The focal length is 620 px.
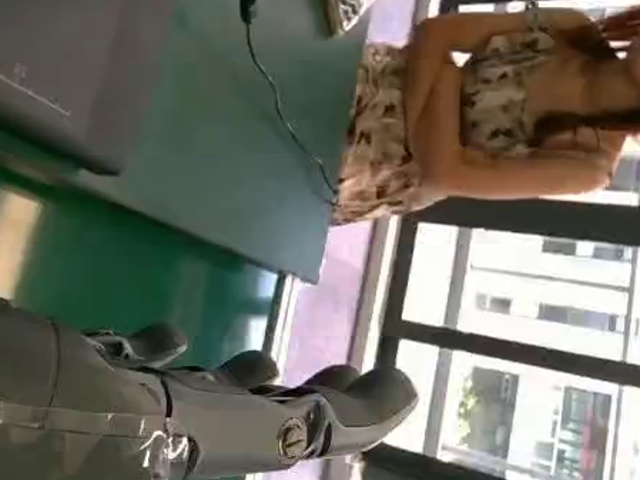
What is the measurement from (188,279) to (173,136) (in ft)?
0.529

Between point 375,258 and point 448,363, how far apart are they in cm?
57.5

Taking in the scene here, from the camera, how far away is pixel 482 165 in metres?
1.122

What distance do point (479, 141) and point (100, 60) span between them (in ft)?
2.892

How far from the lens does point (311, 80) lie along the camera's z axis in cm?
70.3

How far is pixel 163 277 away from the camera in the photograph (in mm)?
553

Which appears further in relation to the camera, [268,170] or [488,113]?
[488,113]

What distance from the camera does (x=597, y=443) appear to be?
103.27 inches

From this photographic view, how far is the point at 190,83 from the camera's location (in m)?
0.497

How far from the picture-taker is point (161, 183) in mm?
483

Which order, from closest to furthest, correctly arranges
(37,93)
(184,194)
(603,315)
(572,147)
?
(37,93), (184,194), (572,147), (603,315)

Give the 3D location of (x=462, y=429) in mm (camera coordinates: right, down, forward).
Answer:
(608, 822, 2814)

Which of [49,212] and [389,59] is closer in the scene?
[49,212]

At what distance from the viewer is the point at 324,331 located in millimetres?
2575

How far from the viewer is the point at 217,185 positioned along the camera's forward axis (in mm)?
557

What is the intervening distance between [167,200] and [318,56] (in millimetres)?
309

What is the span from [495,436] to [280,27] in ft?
8.221

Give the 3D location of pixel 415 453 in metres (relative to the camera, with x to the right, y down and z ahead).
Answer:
(0.399, 0.917, 2.765)

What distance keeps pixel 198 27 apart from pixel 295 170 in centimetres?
23.2

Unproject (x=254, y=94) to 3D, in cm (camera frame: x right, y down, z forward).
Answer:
(-6.5, -14.3, 59.5)

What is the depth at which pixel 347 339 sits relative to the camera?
2.835 meters

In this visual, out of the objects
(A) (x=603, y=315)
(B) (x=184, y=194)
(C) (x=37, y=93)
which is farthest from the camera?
(A) (x=603, y=315)

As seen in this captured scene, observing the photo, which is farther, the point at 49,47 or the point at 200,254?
the point at 200,254
